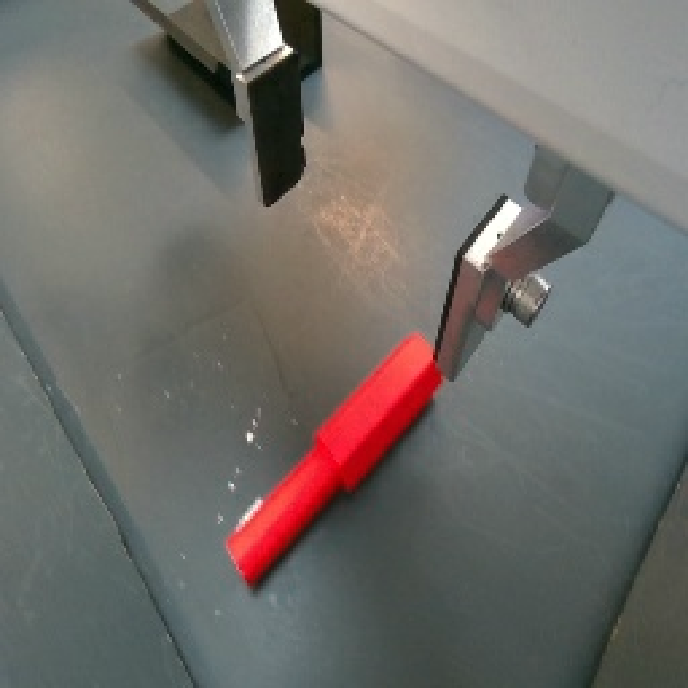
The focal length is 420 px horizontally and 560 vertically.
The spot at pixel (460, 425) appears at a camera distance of 18.4 centimeters.
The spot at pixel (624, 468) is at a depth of 17.4 centimeters.
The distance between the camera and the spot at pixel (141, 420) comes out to 18.9 centimeters.
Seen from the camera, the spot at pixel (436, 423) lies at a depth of 18.5 centimeters.
